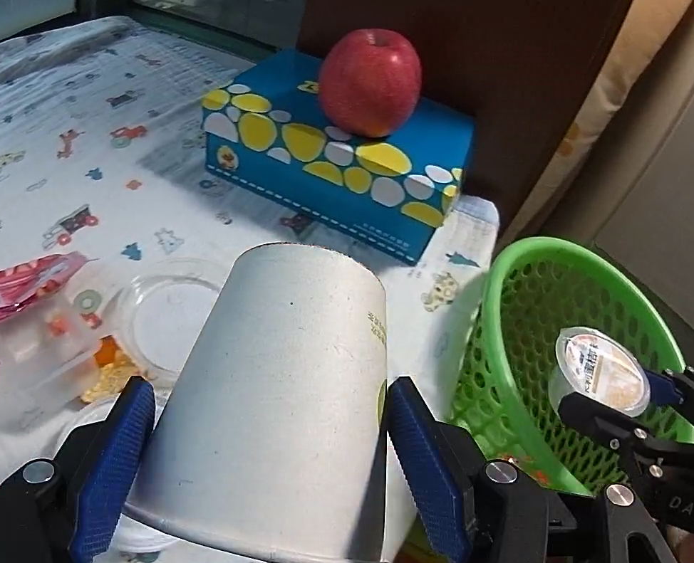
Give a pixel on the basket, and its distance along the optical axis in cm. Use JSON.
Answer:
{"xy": [518, 324], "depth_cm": 46.2}

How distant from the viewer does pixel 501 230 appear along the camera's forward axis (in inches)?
20.07

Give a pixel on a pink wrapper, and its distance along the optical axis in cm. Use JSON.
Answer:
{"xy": [11, 293], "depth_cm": 22.7}

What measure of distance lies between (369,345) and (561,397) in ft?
0.482

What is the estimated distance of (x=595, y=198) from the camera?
0.725 m

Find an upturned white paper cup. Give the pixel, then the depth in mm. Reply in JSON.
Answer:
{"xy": [276, 403], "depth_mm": 96}

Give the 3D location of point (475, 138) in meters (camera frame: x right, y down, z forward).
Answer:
(0.141, -0.149, 0.438)

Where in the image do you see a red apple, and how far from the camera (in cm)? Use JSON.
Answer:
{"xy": [371, 79], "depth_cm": 29.5}

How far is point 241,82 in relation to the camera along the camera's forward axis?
1.185ft

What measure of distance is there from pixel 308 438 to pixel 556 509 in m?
0.057

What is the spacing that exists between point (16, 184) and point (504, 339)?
0.534 meters

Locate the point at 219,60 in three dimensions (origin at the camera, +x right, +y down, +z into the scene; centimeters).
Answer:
(-17.6, -32.3, 56.2)

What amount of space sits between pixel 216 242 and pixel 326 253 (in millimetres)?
239

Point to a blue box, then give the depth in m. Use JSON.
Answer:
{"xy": [339, 154], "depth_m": 0.326}

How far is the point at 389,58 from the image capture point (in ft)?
0.971

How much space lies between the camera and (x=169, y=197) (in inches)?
14.30

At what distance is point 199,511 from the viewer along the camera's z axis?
3.05 inches

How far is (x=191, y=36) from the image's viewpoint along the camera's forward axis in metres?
0.608

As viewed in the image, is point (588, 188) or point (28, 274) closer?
point (28, 274)

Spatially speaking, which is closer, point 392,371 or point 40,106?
point 392,371

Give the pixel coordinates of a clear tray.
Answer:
[47,375]

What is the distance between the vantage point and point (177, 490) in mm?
82

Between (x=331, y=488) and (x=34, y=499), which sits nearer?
(x=34, y=499)
